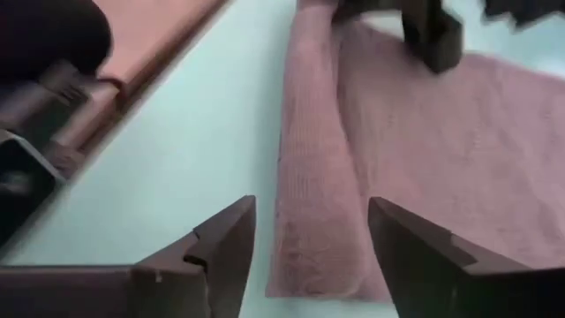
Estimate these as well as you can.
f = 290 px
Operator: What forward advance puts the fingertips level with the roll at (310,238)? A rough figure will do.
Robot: about 1 in
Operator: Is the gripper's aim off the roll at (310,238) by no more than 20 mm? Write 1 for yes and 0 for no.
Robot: 0
